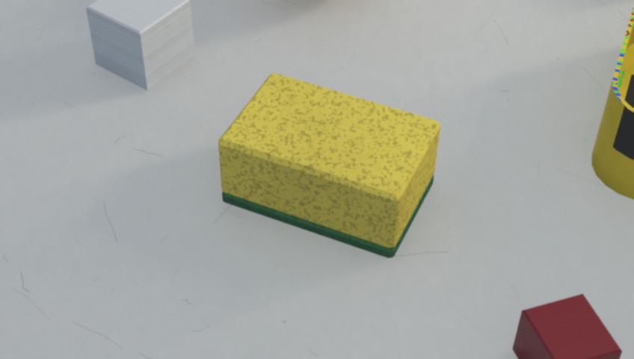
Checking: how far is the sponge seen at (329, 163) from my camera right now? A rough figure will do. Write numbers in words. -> four hundred forty-eight millimetres
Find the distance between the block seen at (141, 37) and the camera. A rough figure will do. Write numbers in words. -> five hundred twenty-one millimetres
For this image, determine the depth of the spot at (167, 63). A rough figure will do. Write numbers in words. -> five hundred forty-nine millimetres
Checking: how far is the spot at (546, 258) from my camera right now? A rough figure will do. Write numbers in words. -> four hundred sixty-three millimetres
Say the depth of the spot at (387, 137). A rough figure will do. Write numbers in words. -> four hundred sixty-one millimetres
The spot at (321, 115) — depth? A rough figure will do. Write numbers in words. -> four hundred seventy-one millimetres
